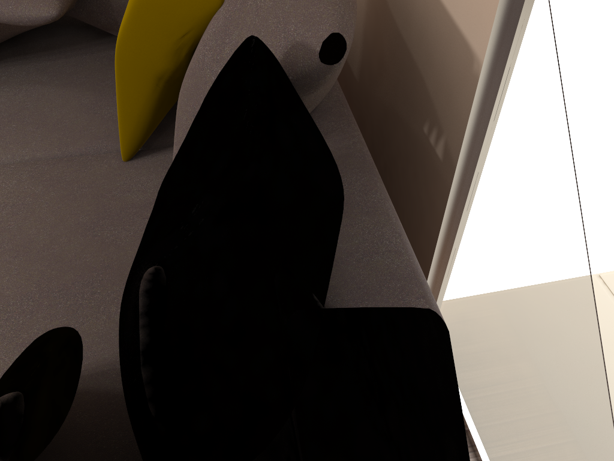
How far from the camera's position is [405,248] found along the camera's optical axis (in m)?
0.96

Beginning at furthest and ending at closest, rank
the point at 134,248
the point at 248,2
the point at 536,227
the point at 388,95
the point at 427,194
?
the point at 388,95 > the point at 427,194 > the point at 134,248 > the point at 248,2 > the point at 536,227

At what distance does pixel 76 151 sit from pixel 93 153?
5cm

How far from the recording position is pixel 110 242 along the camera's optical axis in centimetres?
123

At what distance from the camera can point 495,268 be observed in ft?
3.91

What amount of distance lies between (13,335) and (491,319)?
3.38 feet

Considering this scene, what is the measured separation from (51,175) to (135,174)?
22cm

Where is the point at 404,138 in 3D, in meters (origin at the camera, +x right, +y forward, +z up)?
(0.28, 1.54, 0.27)

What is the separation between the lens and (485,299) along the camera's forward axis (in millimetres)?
1266

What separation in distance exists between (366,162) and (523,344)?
1.66ft

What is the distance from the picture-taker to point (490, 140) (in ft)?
3.69

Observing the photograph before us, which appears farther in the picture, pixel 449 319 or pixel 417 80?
pixel 449 319

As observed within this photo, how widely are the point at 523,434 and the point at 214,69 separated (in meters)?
1.03

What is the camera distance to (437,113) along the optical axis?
1.28 meters

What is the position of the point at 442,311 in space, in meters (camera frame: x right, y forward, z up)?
(0.40, 1.56, -0.24)

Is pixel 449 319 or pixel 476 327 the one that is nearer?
pixel 476 327

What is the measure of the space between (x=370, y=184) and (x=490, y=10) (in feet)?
1.27

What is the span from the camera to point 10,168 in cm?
143

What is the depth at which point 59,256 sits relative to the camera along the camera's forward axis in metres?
1.19

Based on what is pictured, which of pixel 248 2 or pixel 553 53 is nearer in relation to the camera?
pixel 553 53

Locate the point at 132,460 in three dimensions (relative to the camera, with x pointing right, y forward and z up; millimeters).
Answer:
(-298, 908, -392)

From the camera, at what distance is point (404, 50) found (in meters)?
1.43

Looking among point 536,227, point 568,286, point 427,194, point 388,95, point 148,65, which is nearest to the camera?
point 568,286
